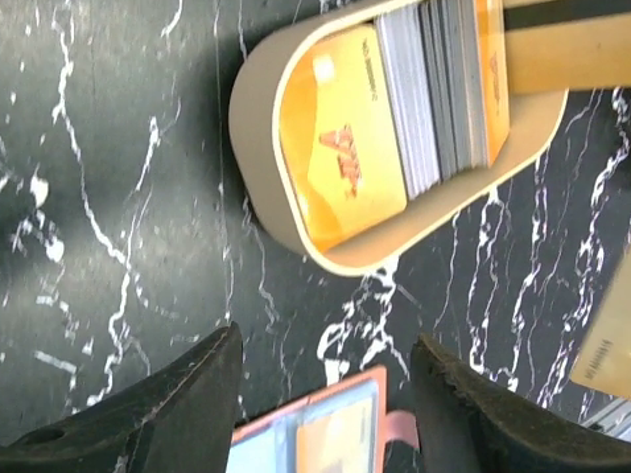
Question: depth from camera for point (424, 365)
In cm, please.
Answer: approx. 11.8 centimetres

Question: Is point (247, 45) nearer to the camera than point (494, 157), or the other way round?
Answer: point (247, 45)

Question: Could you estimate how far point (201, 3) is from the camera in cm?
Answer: approx. 20.1 centimetres

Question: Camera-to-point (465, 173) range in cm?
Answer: approx. 27.9 centimetres

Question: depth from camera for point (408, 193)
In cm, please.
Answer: approx. 25.4 centimetres

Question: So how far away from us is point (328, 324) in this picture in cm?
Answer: approx. 28.0 centimetres

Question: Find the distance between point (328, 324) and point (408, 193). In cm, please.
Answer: approx. 8.3 centimetres

